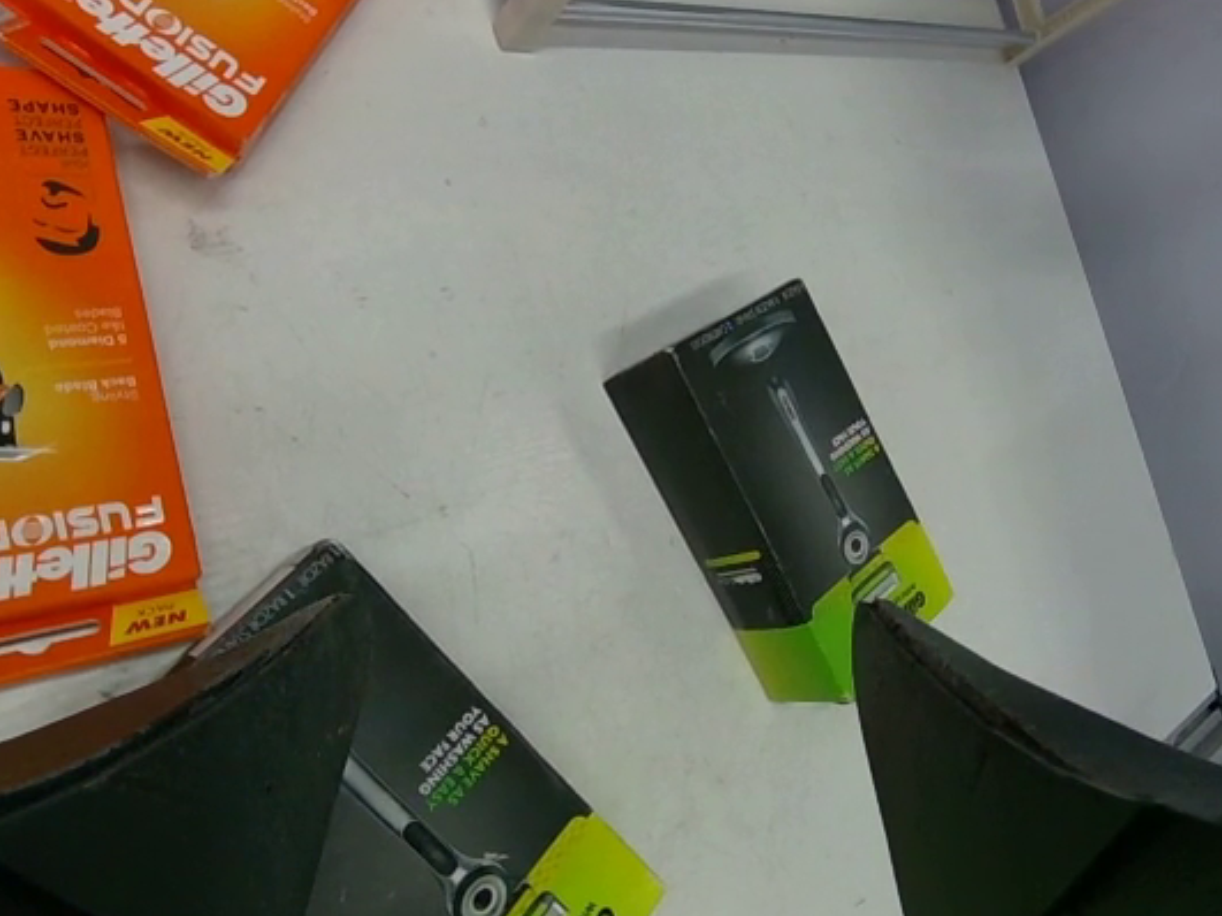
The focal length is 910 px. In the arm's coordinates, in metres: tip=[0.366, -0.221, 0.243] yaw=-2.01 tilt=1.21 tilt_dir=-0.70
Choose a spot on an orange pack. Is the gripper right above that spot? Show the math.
Orange pack: at (54, 535)
Spot straight below the gripper: (295, 677)
Error right in the image: about -0.082 m
Error up in the image: about 0.039 m
Image right, in the arm's axes = (cos(yaw), sin(yaw)) = (cos(-2.01), sin(-2.01)) = (-0.425, -0.905)
Image up, in the arm's axes = (-sin(yaw), cos(yaw)) = (0.905, -0.425)
Move = error right * image right + error up * image up = -0.082 * (-0.425, -0.905) + 0.039 * (0.905, -0.425) = (0.070, 0.058) m
Goal = tip + move = (0.366, -0.221) + (0.070, 0.058) = (0.436, -0.163) m
Distance to move = sqrt(0.070^2 + 0.058^2) = 0.091 m
Lined up (within 0.02 m)? 0.091 >= 0.02, so no
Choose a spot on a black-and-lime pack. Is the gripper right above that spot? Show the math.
Black-and-lime pack: at (749, 424)
Spot straight below the gripper: (295, 677)
Error right in the image: about 0.170 m
Error up in the image: about 0.116 m
Image right, in the arm's axes = (cos(yaw), sin(yaw)) = (cos(-2.01), sin(-2.01)) = (-0.425, -0.905)
Image up, in the arm's axes = (-sin(yaw), cos(yaw)) = (0.905, -0.425)
Move = error right * image right + error up * image up = 0.170 * (-0.425, -0.905) + 0.116 * (0.905, -0.425) = (0.033, -0.203) m
Goal = tip + move = (0.366, -0.221) + (0.033, -0.203) = (0.399, -0.424) m
Distance to move = sqrt(0.033^2 + (-0.203)^2) = 0.206 m
Lined up (within 0.02 m)? 0.206 >= 0.02, so no
